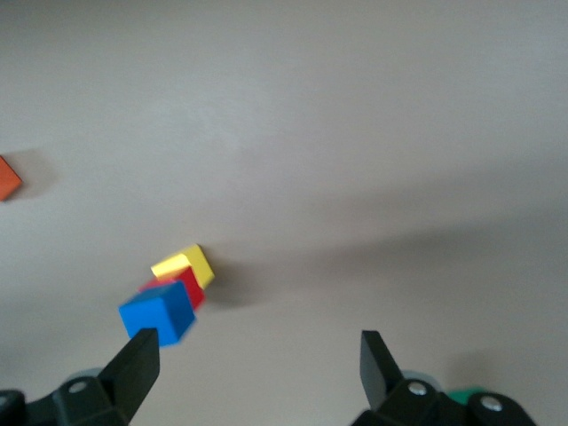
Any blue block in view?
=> yes
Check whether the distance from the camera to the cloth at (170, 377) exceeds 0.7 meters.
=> not in the image
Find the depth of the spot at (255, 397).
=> 0.502 meters
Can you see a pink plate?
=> no
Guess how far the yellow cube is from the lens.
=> 0.419 meters
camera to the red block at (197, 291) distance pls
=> 0.408 meters
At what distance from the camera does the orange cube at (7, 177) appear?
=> 0.472 meters
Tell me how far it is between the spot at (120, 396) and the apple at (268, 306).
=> no apple in view
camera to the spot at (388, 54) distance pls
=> 0.397 meters
